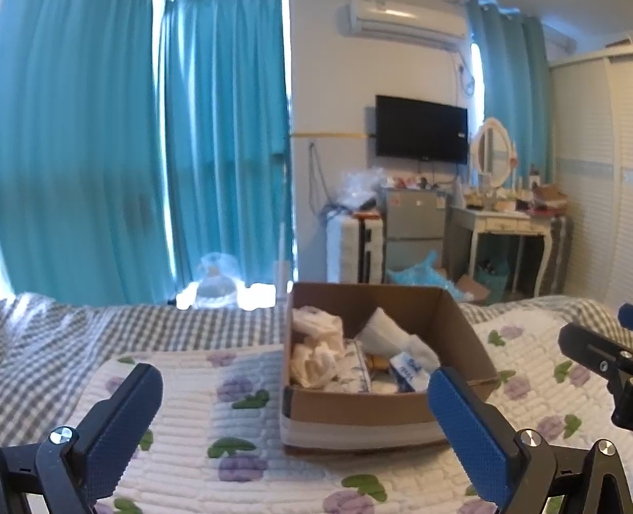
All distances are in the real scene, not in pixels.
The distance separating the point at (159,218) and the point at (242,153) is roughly 0.7 m.
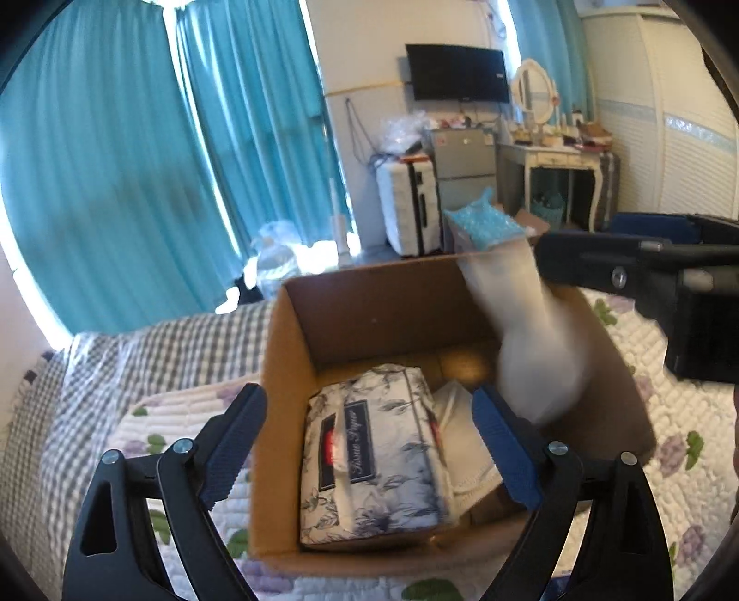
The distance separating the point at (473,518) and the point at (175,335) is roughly 0.4 m.
